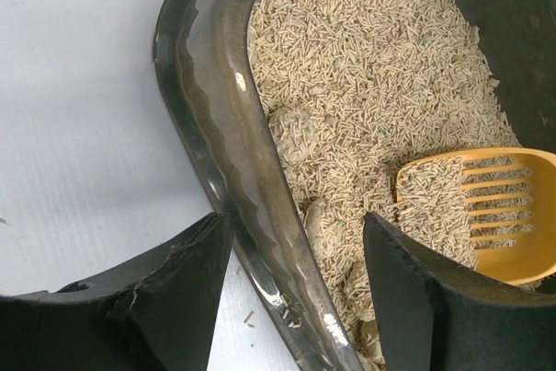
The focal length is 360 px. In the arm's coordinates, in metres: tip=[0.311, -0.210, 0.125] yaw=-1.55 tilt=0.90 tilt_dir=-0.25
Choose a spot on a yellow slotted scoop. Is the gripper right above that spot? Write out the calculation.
Yellow slotted scoop: at (552, 183)
Spot straight below the gripper: (287, 216)
Offset right in the picture ≈ 0.194 m
Offset up in the picture ≈ 0.012 m
Picture right, in the arm's axes = (cos(yaw), sin(yaw)) = (cos(-1.55), sin(-1.55)) = (0.021, -1.000)
Picture up, in the arm's axes = (-sin(yaw), cos(yaw)) = (1.000, 0.021)
Move = offset right × picture right + offset up × picture up = 0.194 × (0.021, -1.000) + 0.012 × (1.000, 0.021) = (0.016, -0.194) m
Target = tip + move = (0.311, -0.210) + (0.016, -0.194) = (0.327, -0.404) m
Distance to move = √(0.016² + (-0.194)²) = 0.195 m
Lined up (within 0.02 m)? 0.195 ≥ 0.02, so no
